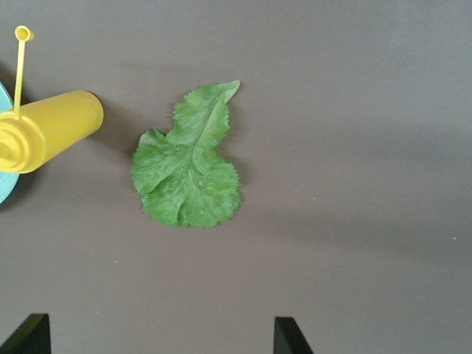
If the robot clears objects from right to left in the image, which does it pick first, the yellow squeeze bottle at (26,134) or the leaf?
the leaf
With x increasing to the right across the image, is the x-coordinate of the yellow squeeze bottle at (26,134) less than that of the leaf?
yes
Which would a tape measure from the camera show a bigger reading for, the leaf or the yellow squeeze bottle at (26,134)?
the leaf
